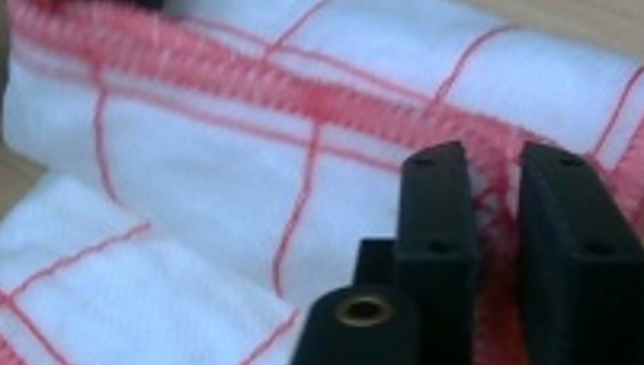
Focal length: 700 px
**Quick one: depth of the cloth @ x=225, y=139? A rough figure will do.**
0.13 meters.

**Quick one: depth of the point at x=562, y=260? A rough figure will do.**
0.07 meters.

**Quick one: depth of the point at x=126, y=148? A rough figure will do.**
0.16 meters.

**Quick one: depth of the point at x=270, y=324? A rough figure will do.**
0.13 meters.

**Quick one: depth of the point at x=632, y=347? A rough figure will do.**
0.07 meters.

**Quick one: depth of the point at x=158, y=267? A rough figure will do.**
0.15 meters.

